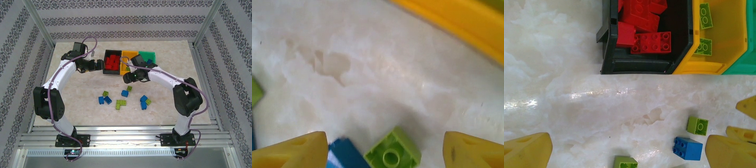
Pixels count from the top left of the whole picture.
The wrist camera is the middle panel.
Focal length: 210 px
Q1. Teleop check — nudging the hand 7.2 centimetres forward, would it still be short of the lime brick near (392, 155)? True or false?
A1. False

